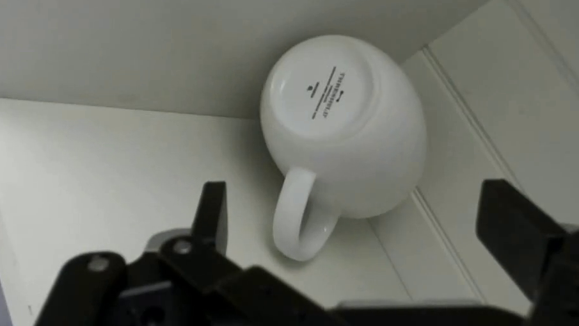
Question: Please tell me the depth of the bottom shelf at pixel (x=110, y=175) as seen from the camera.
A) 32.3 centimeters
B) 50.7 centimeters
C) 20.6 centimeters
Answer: C

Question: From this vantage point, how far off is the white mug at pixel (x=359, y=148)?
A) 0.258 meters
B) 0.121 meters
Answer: A

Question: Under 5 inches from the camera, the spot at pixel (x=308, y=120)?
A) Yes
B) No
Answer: B

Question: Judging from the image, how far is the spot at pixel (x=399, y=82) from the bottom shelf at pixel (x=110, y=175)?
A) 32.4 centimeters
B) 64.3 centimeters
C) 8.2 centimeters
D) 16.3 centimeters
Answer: D

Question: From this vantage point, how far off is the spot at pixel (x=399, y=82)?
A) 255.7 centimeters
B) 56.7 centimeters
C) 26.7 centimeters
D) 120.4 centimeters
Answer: C

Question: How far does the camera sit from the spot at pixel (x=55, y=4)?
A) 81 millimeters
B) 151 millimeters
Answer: B

